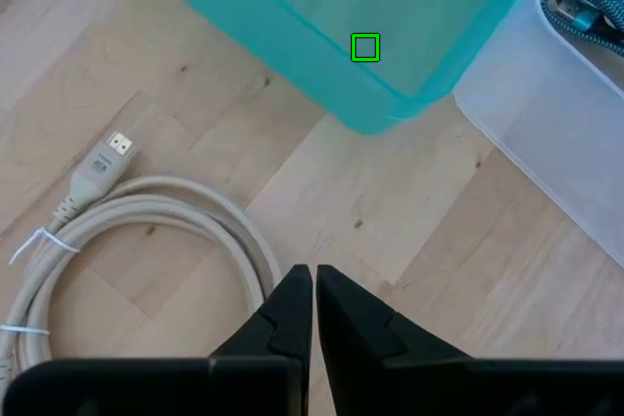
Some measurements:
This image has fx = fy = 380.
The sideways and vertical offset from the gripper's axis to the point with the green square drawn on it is 46 millimetres to the right and 72 millimetres up.
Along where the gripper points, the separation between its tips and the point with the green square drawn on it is 158 millimetres.
